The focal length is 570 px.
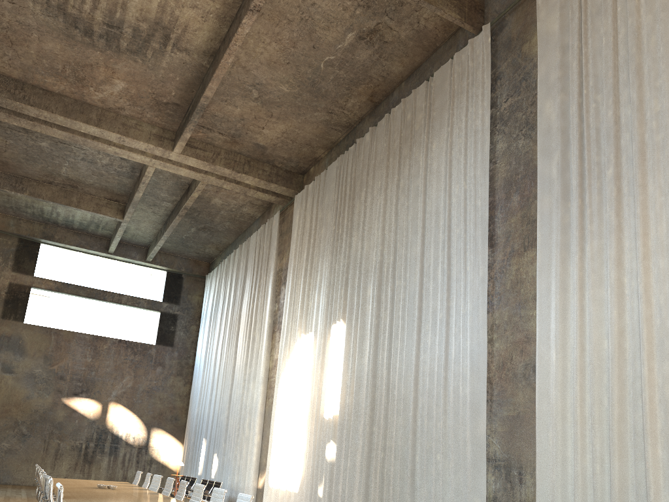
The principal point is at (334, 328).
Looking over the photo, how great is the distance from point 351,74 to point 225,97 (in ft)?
9.95

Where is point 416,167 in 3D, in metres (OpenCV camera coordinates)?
(1.52, -2.97, 10.61)

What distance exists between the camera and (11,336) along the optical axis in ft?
67.1

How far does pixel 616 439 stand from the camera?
6.02 meters

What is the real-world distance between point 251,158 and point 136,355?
34.2 ft

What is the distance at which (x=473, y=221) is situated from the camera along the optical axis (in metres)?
8.85

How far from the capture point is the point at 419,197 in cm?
1039

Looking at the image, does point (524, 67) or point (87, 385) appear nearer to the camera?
point (524, 67)

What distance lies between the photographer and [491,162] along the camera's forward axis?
29.5 feet

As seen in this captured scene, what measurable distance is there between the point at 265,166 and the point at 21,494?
1150cm

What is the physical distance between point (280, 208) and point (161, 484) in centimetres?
1174

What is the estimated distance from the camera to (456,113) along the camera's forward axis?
984 centimetres

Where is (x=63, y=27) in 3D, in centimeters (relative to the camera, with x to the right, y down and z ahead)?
(-533, -592, 1128)

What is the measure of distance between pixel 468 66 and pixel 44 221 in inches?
675

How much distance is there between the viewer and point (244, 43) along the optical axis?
37.1ft

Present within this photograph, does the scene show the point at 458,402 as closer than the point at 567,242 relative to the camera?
No

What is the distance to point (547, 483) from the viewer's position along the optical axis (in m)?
6.77

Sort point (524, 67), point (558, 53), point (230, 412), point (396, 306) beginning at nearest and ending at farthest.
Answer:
point (558, 53), point (524, 67), point (396, 306), point (230, 412)

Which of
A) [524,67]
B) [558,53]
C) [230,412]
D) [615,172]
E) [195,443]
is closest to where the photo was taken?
[615,172]

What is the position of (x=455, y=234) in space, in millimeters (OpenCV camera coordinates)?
(1935, -1504, 9219)

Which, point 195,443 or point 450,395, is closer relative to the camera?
point 450,395

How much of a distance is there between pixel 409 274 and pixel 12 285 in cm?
1674

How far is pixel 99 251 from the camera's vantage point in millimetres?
22086
